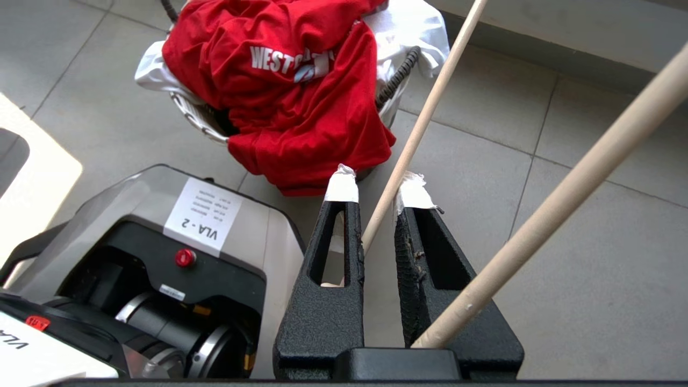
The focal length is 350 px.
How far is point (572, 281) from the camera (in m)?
0.70
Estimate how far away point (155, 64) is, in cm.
49.7
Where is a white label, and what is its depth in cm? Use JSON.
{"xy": [204, 213], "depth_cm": 53.6}
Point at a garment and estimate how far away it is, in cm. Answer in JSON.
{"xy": [273, 58], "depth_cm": 43.0}
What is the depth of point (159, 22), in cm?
92.9
